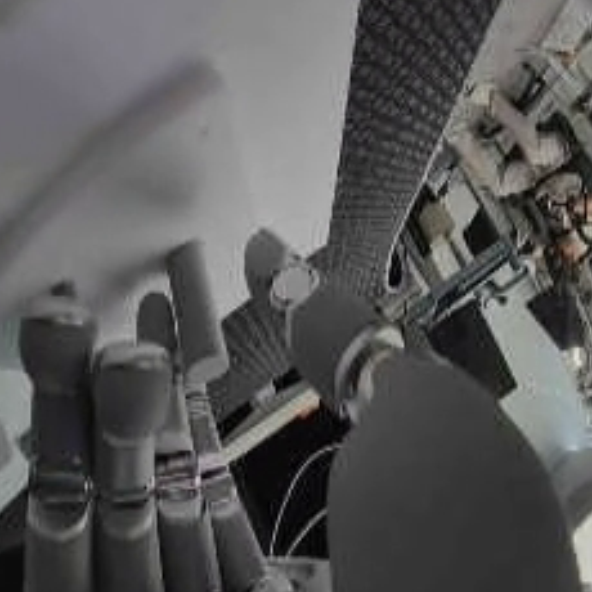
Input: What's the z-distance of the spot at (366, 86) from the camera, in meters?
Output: 0.144
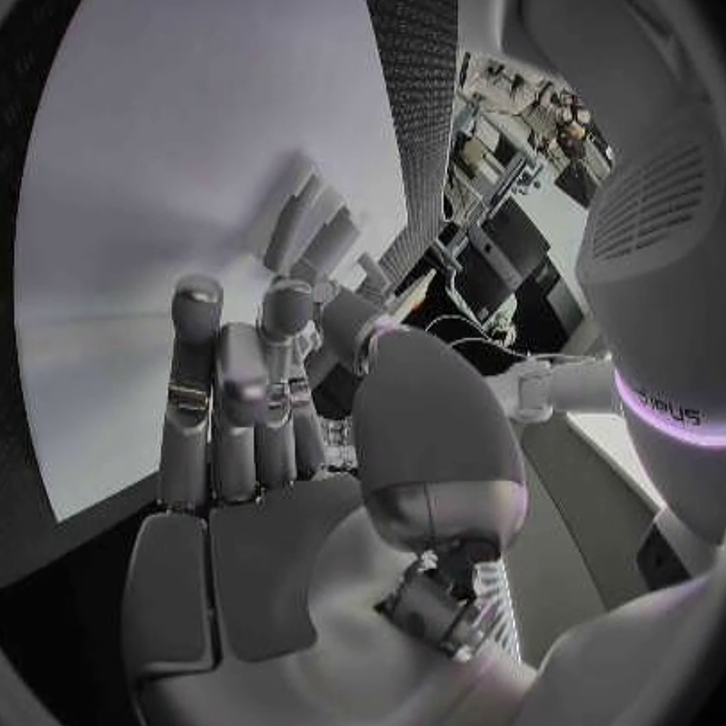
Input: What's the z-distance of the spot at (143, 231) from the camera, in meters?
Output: 0.064
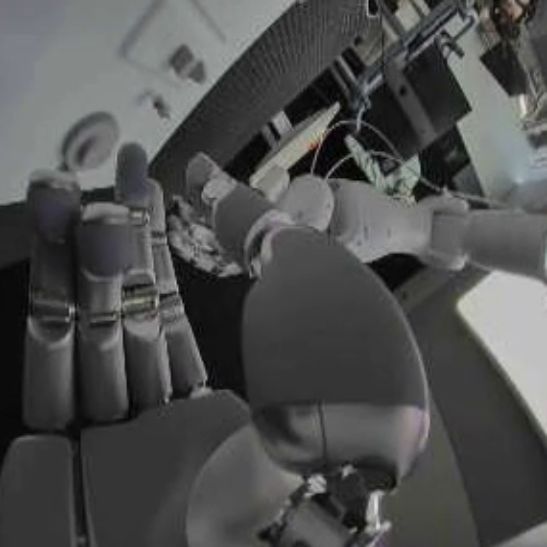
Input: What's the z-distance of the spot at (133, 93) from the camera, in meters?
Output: 0.193
